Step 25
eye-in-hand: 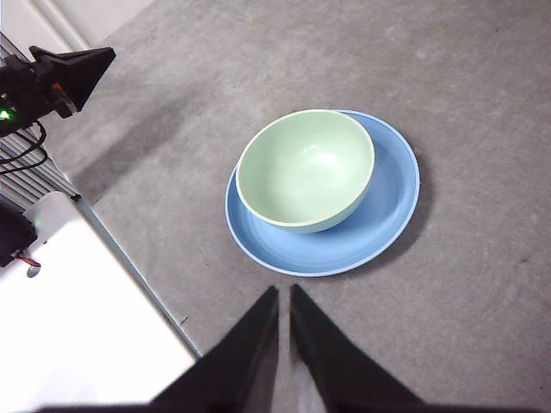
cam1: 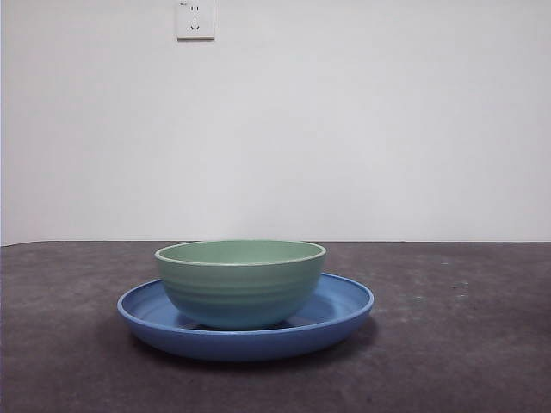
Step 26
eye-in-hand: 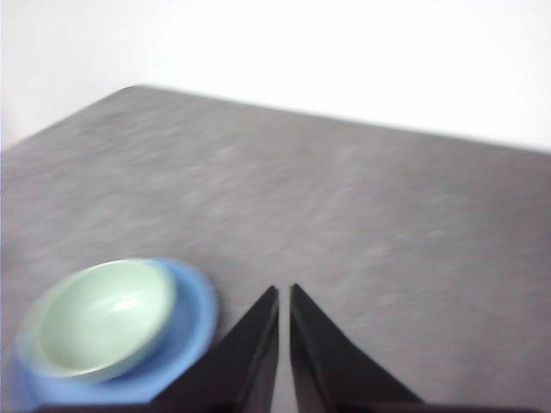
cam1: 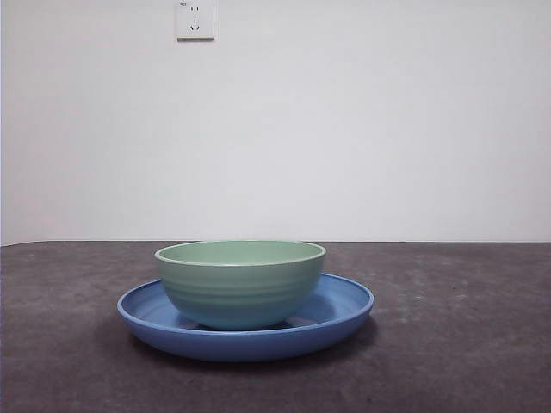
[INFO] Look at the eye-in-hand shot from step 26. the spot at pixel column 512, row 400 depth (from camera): 0.362 m
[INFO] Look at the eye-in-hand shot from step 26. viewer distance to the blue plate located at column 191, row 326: 0.434 m
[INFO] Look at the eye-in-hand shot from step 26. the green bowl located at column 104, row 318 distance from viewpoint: 0.441 m
